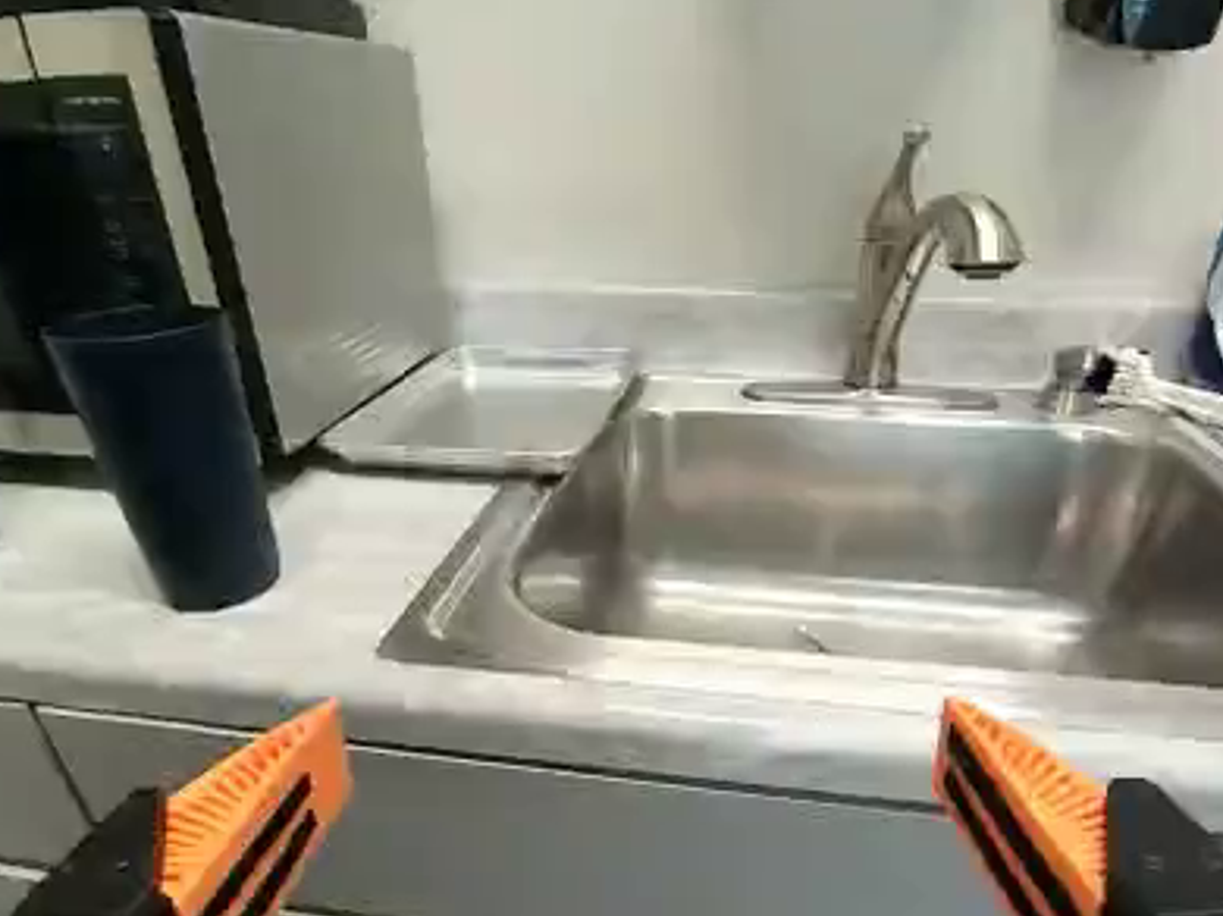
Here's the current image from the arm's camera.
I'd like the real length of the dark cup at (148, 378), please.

18.0 cm or so.

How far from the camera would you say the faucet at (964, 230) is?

It's about 53.5 cm away.

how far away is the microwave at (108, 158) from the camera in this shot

45.7 cm from the camera.

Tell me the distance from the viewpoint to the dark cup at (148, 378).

Looks like 37.8 cm.

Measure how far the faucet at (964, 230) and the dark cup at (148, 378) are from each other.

~52.9 cm

